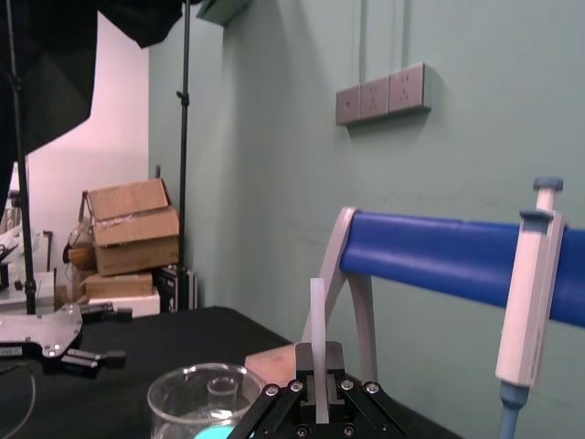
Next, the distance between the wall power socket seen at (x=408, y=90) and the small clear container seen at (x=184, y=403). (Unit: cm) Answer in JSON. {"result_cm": 71.4}
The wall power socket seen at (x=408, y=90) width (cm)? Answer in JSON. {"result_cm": 9.1}
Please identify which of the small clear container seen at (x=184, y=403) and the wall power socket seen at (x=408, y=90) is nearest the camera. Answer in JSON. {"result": "small clear container"}
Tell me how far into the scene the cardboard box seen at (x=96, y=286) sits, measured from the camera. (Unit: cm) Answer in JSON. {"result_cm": 168.5}
